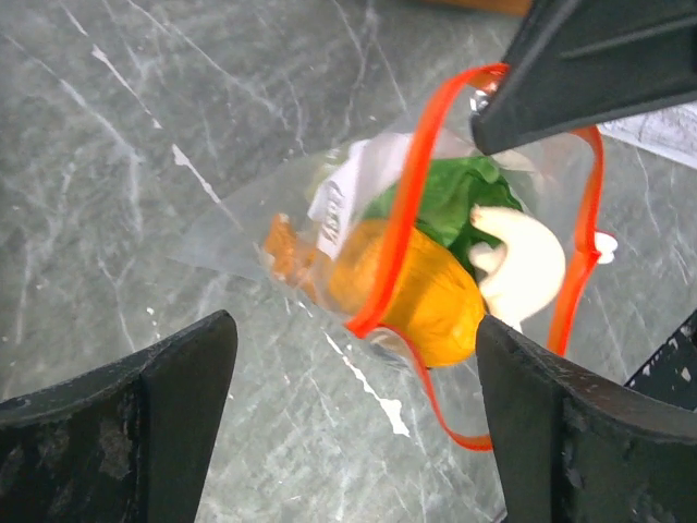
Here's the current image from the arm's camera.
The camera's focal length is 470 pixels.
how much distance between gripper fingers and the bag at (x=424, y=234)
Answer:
8.9 centimetres
